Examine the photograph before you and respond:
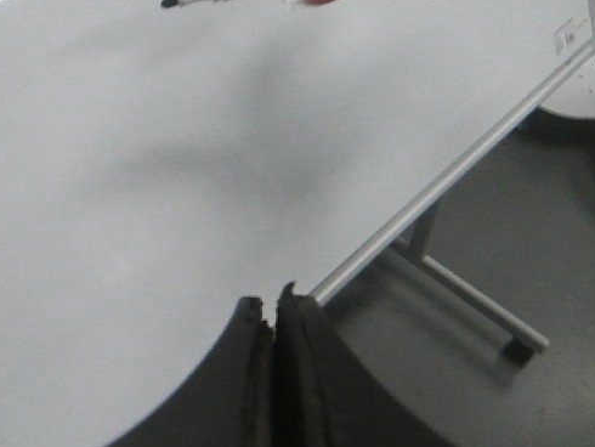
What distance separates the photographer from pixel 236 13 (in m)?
0.385

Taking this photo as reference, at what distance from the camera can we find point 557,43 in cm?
65.3

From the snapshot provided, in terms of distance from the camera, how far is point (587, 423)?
121.6cm

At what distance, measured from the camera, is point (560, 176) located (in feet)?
5.408

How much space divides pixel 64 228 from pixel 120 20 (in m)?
0.124

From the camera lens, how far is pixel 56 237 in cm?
33.4

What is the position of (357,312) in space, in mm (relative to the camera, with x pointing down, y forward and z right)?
(200, 1349, 135)

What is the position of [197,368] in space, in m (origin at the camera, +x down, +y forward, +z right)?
(0.023, 0.095, -0.016)

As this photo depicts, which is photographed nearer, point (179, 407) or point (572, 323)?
point (179, 407)

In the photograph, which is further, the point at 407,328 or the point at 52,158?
the point at 407,328

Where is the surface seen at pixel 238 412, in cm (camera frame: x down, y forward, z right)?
(2.5, 7.9, -0.8)

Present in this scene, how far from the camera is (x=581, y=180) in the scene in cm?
164.5

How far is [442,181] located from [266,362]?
1.551 ft

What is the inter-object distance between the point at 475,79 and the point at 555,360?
0.934 meters

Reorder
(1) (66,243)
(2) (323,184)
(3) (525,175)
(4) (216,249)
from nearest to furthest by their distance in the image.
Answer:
(1) (66,243)
(4) (216,249)
(2) (323,184)
(3) (525,175)

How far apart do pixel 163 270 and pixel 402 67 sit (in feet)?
0.863

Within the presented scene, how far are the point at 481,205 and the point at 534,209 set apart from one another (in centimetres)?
13.8

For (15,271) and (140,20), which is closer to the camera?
(15,271)

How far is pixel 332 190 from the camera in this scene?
0.469 meters

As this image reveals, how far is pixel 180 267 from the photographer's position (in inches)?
15.36

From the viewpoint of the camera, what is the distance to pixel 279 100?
1.378ft

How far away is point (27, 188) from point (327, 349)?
0.267 m

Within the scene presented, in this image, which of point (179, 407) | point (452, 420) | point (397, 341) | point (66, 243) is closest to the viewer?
point (179, 407)
